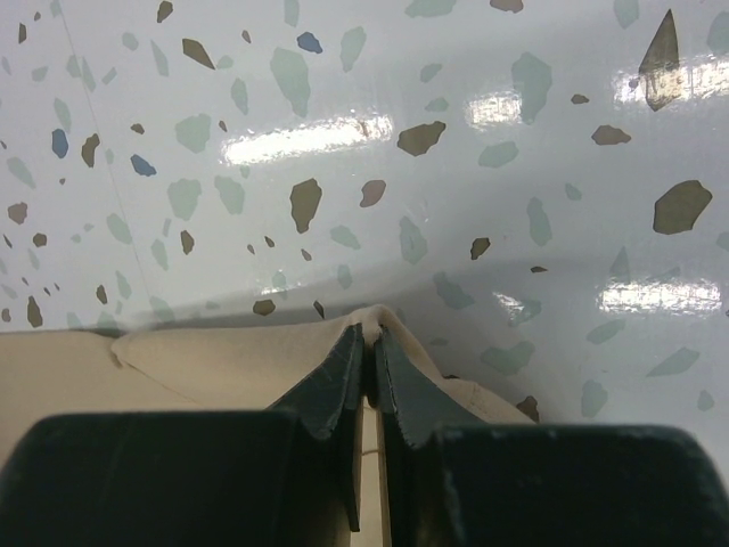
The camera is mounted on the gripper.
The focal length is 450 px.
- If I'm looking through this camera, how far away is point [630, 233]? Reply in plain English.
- Along the camera's viewing axis, point [630, 233] is 155 mm out.
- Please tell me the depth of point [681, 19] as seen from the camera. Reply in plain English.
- As far as I can tell, point [681, 19] is 131 mm from the camera.
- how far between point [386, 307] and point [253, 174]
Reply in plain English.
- The straight-line distance between point [386, 307] and point [253, 174] is 84 mm.
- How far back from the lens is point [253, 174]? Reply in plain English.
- The camera's distance to point [253, 174] comes out to 200 mm.
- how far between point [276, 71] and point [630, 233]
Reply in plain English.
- Measured in 3D, the distance from point [276, 71] to point [630, 233] is 148 mm.
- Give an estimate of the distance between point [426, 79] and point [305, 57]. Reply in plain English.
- A straight line from point [426, 79] to point [305, 57] would be 49 mm long.
